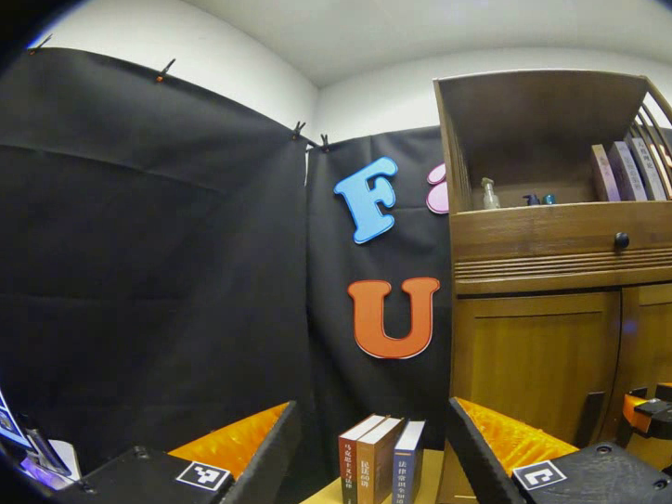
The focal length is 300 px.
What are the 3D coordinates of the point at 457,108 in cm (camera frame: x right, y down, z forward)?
(29.2, -43.1, 63.7)

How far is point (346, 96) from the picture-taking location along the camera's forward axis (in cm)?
192.2

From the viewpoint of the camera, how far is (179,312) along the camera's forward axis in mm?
679

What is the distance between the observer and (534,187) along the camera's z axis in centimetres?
71.9

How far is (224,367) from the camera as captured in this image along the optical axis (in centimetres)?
72.1

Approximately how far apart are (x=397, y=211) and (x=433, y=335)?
18.78 inches

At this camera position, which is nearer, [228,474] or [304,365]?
[228,474]

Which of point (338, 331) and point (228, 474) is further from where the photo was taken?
point (338, 331)

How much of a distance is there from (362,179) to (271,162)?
0.346 metres

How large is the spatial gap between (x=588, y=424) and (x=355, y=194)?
1.036 meters

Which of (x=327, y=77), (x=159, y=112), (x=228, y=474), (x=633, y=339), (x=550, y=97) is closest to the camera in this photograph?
(x=228, y=474)

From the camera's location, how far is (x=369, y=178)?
1.074 metres

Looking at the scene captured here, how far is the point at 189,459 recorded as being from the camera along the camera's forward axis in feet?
0.241

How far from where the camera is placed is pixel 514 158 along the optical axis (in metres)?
0.747

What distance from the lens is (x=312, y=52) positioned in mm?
1751

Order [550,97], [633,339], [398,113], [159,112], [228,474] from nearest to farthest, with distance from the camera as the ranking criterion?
1. [228,474]
2. [633,339]
3. [550,97]
4. [159,112]
5. [398,113]

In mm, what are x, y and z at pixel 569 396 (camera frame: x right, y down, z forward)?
(341, 244, 289)

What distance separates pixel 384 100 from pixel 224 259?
5.363ft

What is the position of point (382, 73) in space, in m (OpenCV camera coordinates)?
(0.282, -1.528, 1.837)

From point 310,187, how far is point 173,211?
1.828 feet

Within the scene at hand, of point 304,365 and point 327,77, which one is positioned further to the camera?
point 327,77

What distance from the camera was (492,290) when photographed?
1.255ft

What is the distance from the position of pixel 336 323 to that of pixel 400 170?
660mm
